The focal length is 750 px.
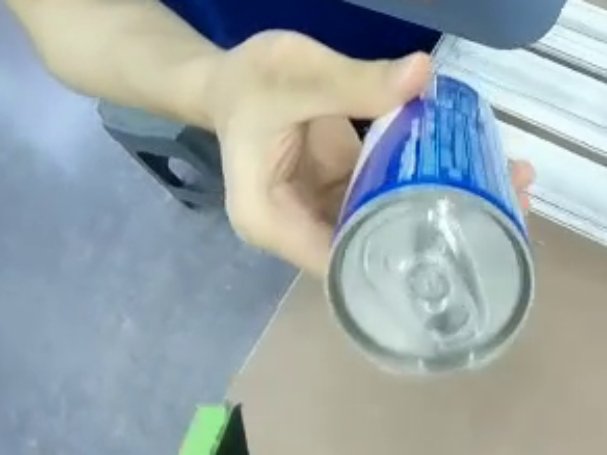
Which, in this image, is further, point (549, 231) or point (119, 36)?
point (549, 231)

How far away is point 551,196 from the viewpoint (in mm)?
638

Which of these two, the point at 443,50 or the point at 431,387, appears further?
the point at 443,50

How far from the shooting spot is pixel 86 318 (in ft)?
6.219

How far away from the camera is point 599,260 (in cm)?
61.0

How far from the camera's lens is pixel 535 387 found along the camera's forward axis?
23.79 inches

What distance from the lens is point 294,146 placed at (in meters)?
0.324

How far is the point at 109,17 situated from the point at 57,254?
1653 mm

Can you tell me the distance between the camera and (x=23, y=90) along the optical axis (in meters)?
2.233

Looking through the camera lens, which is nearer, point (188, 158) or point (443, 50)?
point (443, 50)

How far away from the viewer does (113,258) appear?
1.915 metres

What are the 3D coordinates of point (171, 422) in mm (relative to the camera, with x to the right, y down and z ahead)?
(-322, 459, 1725)

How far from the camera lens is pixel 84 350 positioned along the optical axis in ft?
6.143

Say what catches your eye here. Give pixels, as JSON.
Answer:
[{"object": "clear dispenser", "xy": [589, 84]}, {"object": "blue beverage can", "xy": [429, 239]}]

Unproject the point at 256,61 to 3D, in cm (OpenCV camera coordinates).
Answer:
(-2.2, -7.2, 32.3)

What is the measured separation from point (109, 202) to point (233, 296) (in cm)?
47.4

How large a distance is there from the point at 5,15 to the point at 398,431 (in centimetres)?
225.8

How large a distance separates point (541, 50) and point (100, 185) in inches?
60.55
